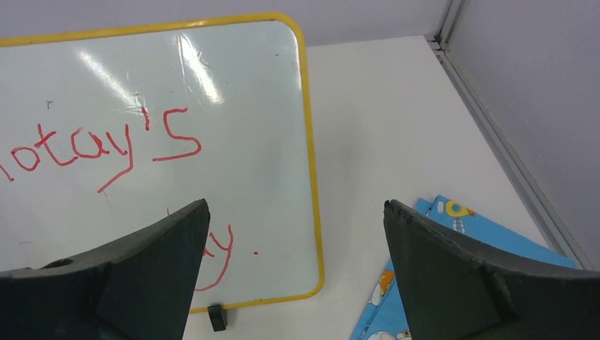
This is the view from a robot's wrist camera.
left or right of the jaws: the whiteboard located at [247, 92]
Left.
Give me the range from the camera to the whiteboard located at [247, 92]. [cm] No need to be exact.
25 cm.
